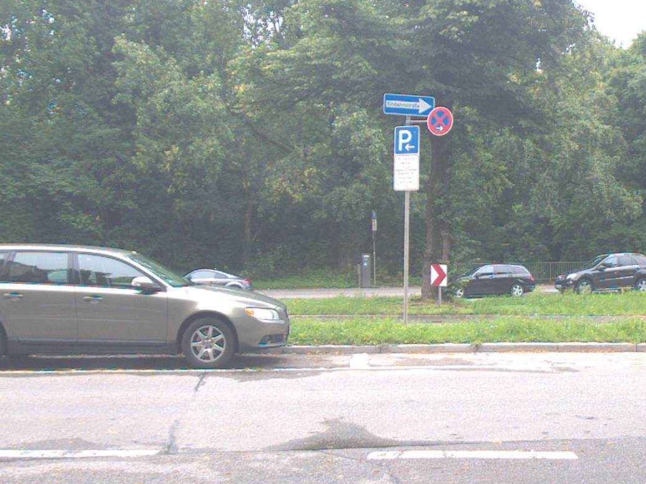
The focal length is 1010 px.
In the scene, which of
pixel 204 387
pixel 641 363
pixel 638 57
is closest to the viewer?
pixel 204 387

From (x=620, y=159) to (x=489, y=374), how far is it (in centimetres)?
4391

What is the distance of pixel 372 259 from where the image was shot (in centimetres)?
5340

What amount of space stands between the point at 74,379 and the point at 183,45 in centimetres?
4011

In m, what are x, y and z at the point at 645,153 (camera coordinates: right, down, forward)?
(18.06, -4.78, 55.00)

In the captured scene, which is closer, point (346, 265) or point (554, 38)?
point (554, 38)

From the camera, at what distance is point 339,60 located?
889 inches

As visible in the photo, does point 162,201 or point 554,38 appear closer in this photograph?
point 554,38

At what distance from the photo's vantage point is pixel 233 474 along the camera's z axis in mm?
7045

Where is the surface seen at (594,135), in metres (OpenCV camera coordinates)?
(12.93, -4.83, 46.99)

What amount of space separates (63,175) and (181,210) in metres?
5.86

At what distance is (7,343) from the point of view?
13036 mm

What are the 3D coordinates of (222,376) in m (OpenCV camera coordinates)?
(-1.25, 1.60, 12.82)

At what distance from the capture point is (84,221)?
162 ft

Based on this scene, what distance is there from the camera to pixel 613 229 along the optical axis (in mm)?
55887

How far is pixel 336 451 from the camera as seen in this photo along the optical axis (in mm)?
7826

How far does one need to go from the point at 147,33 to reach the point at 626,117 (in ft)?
103

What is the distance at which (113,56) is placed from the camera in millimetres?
43928

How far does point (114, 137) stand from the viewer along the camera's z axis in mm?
49656

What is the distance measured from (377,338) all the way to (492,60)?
13.1 metres

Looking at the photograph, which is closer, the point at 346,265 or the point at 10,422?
the point at 10,422

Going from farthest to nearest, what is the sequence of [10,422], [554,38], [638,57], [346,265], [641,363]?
[638,57], [346,265], [554,38], [641,363], [10,422]

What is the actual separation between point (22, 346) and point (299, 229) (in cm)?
4131
